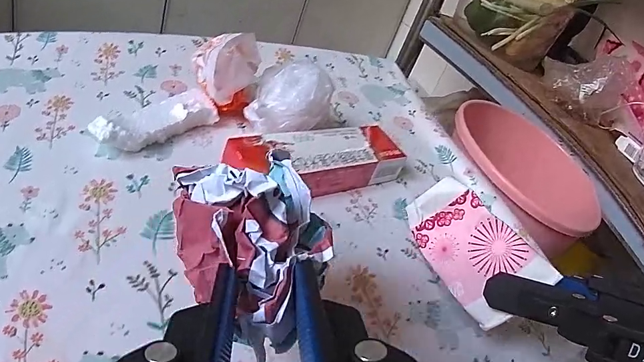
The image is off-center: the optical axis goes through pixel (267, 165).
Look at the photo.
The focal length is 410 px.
where is the pale wrapper relative to the camera? answer as x, y, z in inches, using x right, y up, z backward. Answer: -1.1, 2.8, -10.8
Roughly where is the white foam strip relative to the camera, in inches? Use x right, y up, z backward for the axes and give x, y, z. Answer: -3.0, 1.3, -10.5
